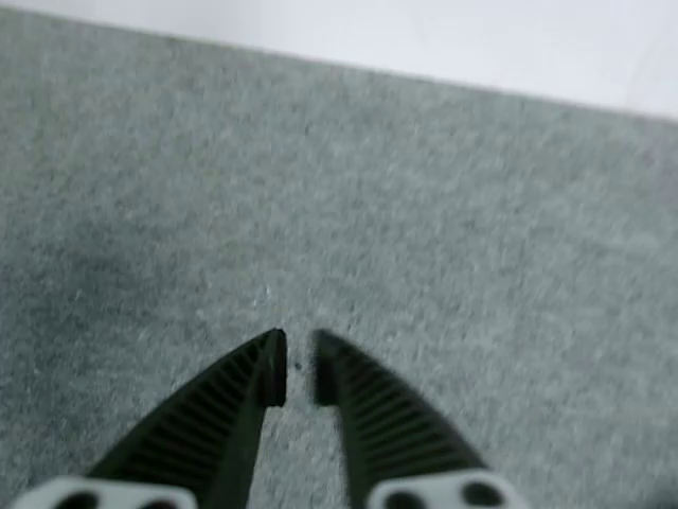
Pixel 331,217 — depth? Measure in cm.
about 40.0 cm
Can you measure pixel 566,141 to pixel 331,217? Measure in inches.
about 9.2 in
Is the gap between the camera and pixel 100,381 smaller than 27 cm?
no
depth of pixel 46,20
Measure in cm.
about 50.6 cm
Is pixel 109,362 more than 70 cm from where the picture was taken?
no
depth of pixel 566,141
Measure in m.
about 0.445 m
